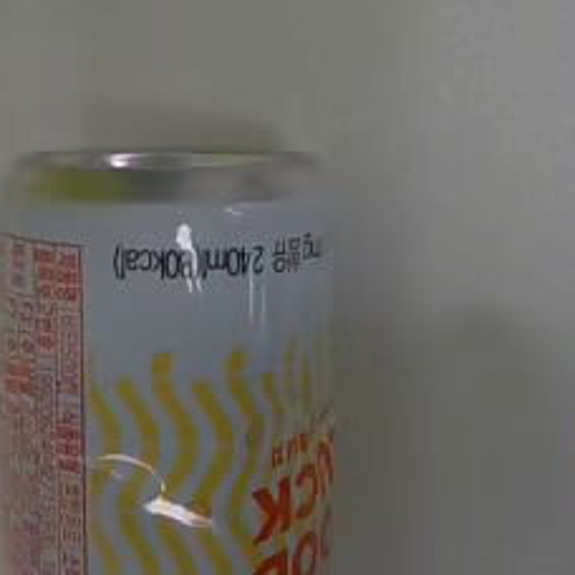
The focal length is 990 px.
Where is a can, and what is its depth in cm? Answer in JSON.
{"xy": [170, 528], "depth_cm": 13.5}
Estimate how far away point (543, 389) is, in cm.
17.3
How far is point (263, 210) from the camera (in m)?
0.136
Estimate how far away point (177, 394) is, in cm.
13.3
